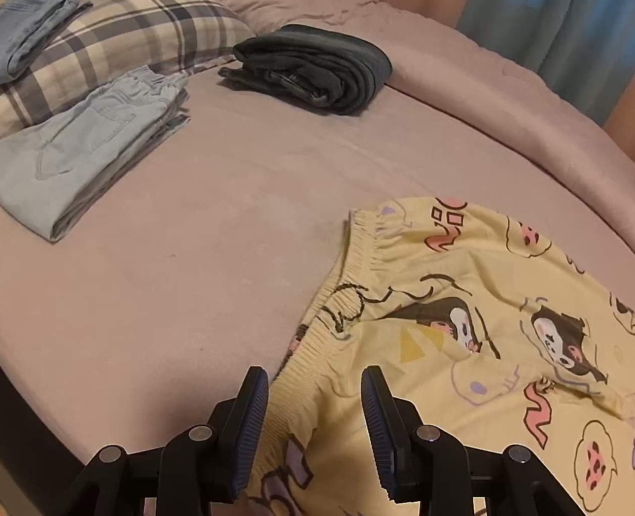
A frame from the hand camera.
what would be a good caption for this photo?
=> a robot gripper reaches toward yellow cartoon-print clothing on a bed with folded jeans nearby.
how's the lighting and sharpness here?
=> it's softly lit indoors with a warm tone, and the picture is a little soft but clear enough to make things out.
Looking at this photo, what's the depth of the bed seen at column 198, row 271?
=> It's roughly 21.1 cm from the lens.
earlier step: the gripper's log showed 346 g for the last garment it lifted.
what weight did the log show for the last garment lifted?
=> 346 g
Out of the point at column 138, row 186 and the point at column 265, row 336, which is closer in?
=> The point at column 265, row 336, by the look of it.
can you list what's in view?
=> a pink bed, a plaid pillow, folded denim, a yellow printed garment, a blue-ish curtain and two black gripper fingers.
